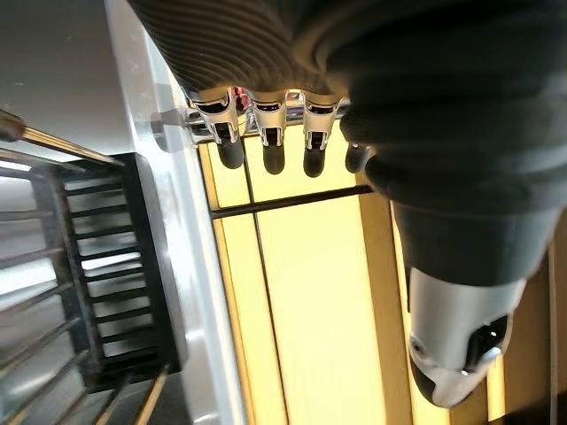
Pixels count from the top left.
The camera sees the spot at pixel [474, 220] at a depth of 5.5 cm.
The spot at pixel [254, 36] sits 6.8 cm from the camera.
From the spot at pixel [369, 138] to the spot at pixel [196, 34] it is 5.1 cm.
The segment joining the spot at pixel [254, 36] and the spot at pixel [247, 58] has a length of 1.0 cm.
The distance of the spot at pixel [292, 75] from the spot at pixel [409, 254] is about 6.2 cm.
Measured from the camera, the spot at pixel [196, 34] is 7.0 cm away.
